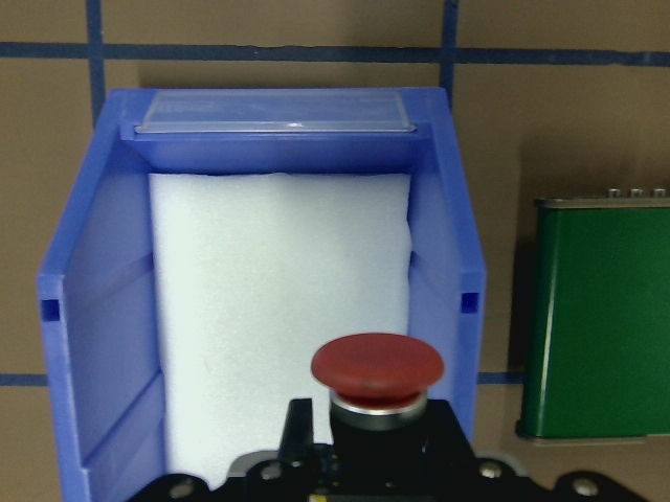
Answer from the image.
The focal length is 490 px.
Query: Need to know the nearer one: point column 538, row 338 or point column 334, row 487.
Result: point column 334, row 487
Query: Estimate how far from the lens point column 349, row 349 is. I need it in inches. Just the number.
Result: 5.5
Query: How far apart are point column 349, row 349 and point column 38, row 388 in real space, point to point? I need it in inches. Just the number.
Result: 13.2
